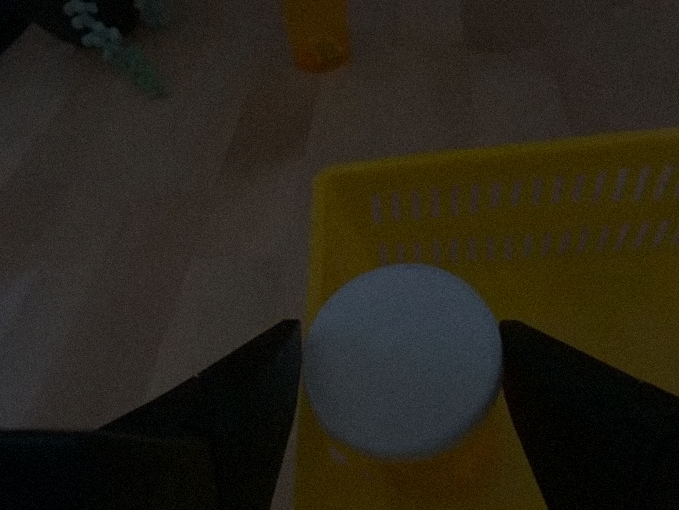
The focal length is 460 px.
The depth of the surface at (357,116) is 269 millimetres.
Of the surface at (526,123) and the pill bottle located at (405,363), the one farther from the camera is the surface at (526,123).
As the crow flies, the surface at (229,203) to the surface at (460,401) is 182 millimetres.
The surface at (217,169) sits 259 millimetres from the camera.
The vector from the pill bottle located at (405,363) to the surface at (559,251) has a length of 114 millimetres.
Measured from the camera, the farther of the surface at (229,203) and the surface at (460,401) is the surface at (229,203).
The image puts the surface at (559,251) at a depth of 179 millimetres.
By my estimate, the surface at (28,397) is 189 millimetres from the camera.
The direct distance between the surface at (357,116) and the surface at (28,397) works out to 213 millimetres.
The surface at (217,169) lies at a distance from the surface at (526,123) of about 171 millimetres.
